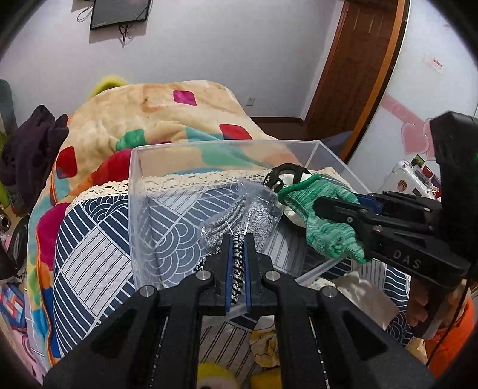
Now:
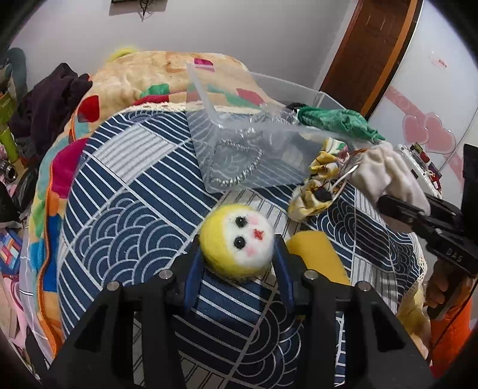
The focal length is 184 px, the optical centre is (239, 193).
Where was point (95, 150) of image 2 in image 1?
[63, 262]
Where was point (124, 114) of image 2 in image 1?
[84, 204]
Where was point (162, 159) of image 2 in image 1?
[124, 288]
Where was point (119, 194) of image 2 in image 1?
[94, 328]
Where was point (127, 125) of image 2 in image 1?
[86, 226]
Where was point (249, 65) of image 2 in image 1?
[239, 84]
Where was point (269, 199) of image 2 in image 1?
[244, 326]
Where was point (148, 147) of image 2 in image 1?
[109, 268]
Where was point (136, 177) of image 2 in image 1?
[105, 311]
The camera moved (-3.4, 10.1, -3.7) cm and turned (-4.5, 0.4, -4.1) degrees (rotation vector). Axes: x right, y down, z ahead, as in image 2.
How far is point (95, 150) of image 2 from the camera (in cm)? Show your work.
Match in image 1: (63, 262)
Lens distortion: too large to triangulate
Depth ~ 15.5 cm
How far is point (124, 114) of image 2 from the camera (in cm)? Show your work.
Match in image 1: (84, 204)
Lens distortion: too large to triangulate
Depth ~ 20.9 cm
